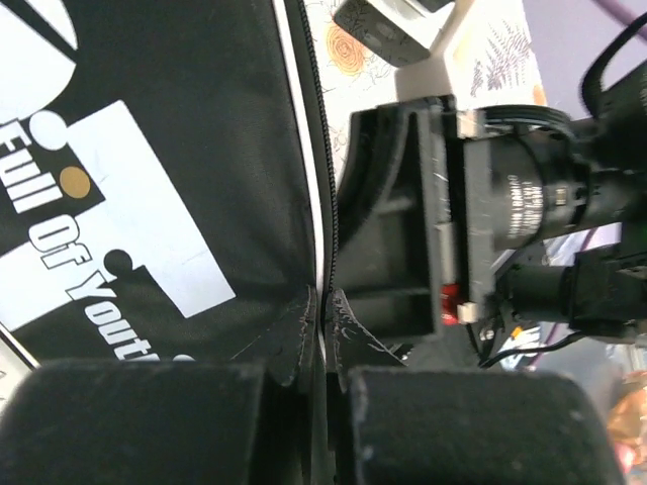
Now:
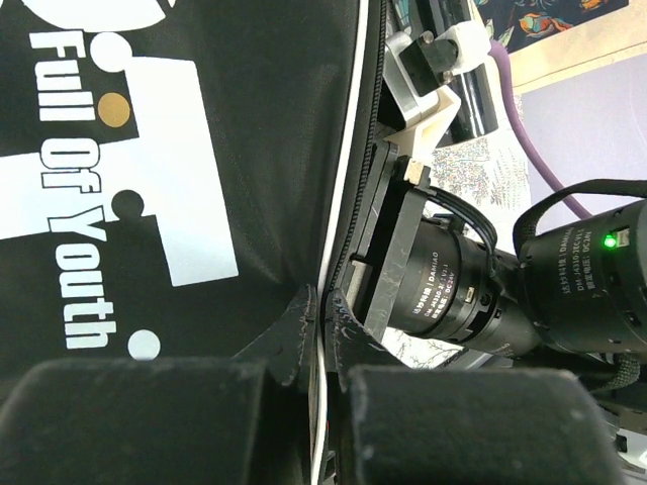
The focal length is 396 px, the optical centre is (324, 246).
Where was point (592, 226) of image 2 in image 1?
moved
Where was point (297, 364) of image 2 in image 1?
on the gripper
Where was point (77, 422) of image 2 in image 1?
on the gripper
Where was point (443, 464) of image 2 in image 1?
on the gripper
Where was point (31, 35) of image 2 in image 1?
out of view
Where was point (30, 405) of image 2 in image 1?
on the gripper
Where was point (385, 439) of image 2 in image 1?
on the gripper
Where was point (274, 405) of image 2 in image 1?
on the gripper
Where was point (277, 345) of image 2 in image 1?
on the gripper
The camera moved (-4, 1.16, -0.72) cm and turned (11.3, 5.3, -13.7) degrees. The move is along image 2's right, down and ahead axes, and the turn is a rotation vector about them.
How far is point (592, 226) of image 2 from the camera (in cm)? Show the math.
Match in image 1: it moved, so can't triangulate
Depth by eye ≈ 15.4 cm
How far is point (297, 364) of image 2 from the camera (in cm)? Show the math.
Match in image 1: it moves with the camera, so can't triangulate
Depth by eye ≈ 7.9 cm
